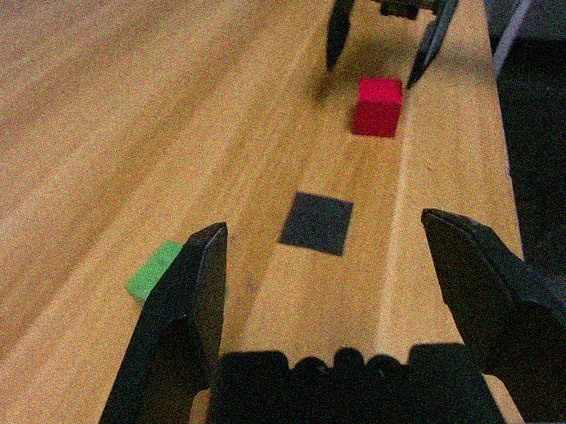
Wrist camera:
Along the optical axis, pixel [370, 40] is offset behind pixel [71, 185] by 16.6 centimeters.
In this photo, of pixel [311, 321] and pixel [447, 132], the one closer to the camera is pixel [311, 321].
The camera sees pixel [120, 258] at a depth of 26.3 centimeters.
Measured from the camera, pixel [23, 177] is 32.2 centimeters away.
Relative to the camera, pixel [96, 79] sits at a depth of 42.1 centimeters.
